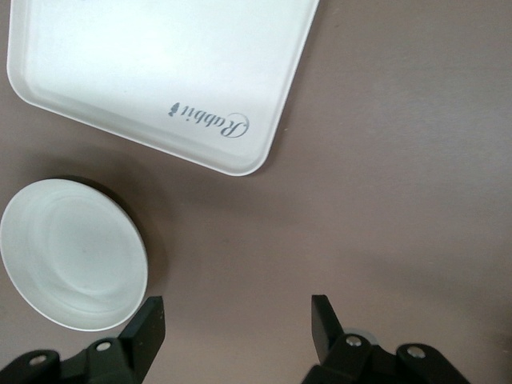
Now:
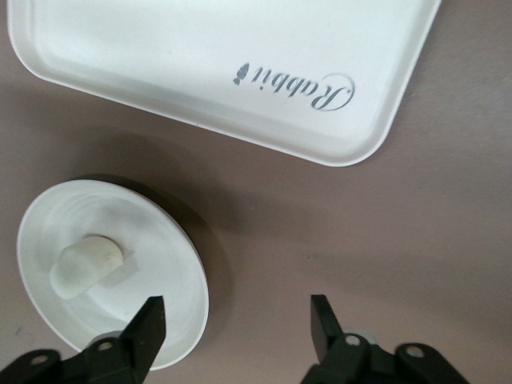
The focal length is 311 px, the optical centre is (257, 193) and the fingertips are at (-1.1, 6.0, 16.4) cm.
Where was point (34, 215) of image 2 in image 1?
[15, 205]
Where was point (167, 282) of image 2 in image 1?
[118, 261]
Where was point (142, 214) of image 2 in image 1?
[101, 208]
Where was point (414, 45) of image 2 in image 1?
[282, 96]
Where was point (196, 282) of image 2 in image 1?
[140, 261]
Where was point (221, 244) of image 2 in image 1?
[159, 230]
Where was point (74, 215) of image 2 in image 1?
[47, 207]
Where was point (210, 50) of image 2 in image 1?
[153, 92]
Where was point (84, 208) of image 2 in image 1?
[55, 201]
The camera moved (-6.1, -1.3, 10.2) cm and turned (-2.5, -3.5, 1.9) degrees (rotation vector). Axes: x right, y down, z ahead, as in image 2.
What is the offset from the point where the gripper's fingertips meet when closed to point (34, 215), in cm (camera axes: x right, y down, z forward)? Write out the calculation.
Match in image 1: (15, 205)
Lens distortion: small
With the camera's turn undone = (15, 205) rotated by (2.5, 3.5, -1.9) degrees = (45, 199)
Disparity in y = 199 − 215 = -16 px
Pixels from centre = 199 − 193 = 6 px
Depth = (focal length × move down − pixels from centre × move ahead) ÷ disparity = (311 × (-1.3) − 6 × 10.2) ÷ (-16) = (-404.3 − 61.2) ÷ (-16) = -465.5 ÷ (-16) = 29.1 cm
Right of the camera ≈ -21.3 cm
Down from the camera ≈ 2.1 cm
From the fingertips = (right, down, depth) − fingertips = (-21.3, 2.1, 29.1) − (-1.1, 6.0, 16.4) = (-20.2, -3.9, 12.7) cm
Between the fingers? no
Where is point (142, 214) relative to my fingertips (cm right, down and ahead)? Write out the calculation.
Match in image 1: (101, 208)
Lens distortion: small, but the shift is too small to rely on once the turn is undone
Depth by eye ≈ 27.8 cm
Right of the camera = (x − centre x) × depth ÷ focal length = (142 − 257) × 27.8 ÷ 311 = -10.3 cm
Down from the camera = (y − centre y) × depth ÷ focal length = (214 − 193) × 27.8 ÷ 311 = 1.9 cm
From the fingertips = (right, down, depth) − fingertips = (-10.3, 1.9, 27.8) − (-1.1, 6.0, 16.4) = (-9.2, -4.1, 11.4) cm
Between the fingers? no
